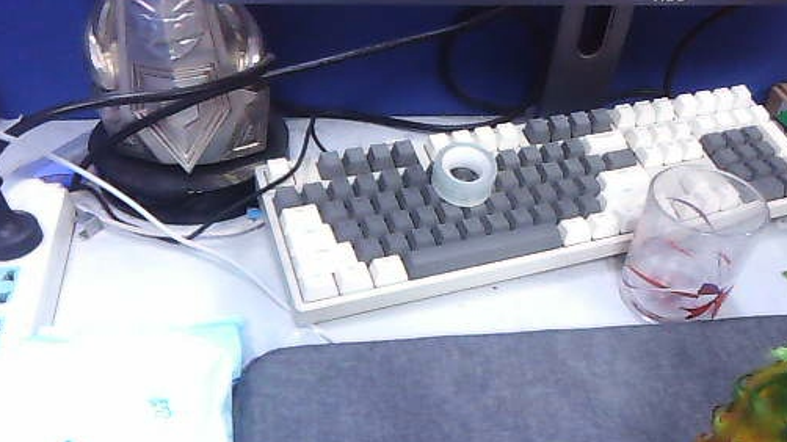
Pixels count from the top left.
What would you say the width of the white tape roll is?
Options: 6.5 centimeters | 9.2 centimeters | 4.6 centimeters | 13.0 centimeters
4.6 centimeters
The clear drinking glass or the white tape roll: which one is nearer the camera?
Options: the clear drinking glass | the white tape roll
the clear drinking glass
